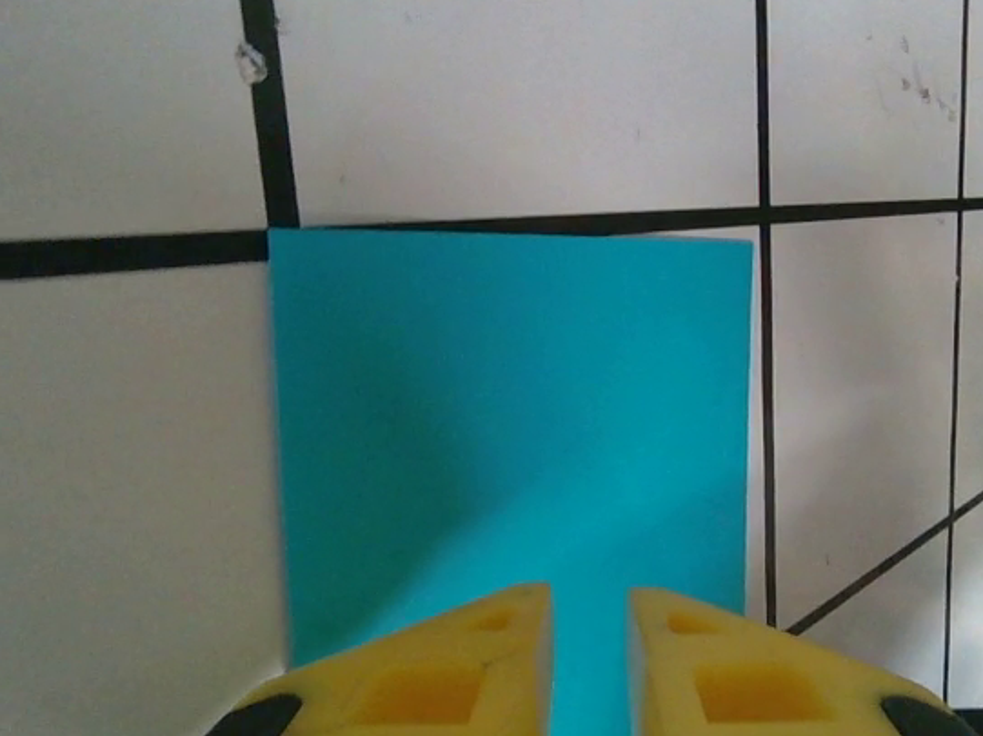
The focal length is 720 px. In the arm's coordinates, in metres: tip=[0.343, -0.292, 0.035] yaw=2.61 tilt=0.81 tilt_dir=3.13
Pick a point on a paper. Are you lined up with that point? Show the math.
Paper: pixel (507, 427)
Spot straight below the gripper: (480, 568)
Gap right in the picture ≈ 0.005 m
Gap up in the picture ≈ 0.021 m
Picture right, in the arm's axes = (cos(yaw), sin(yaw)) = (cos(2.61), sin(2.61)) = (-0.862, 0.507)
Picture up, in the arm's axes = (-sin(yaw), cos(yaw)) = (-0.507, -0.862)
Move = gap right × picture right + gap up × picture up = 0.005 × (-0.862, 0.507) + 0.021 × (-0.507, -0.862) = (-0.015, -0.016) m
New position = tip + move = (0.343, -0.292) + (-0.015, -0.016) = (0.328, -0.308) m
Length of the move = √((-0.015)² + (-0.016)²) = 0.022 m
Lined up (within 0.02 m)? 0.022 ≥ 0.02, so no
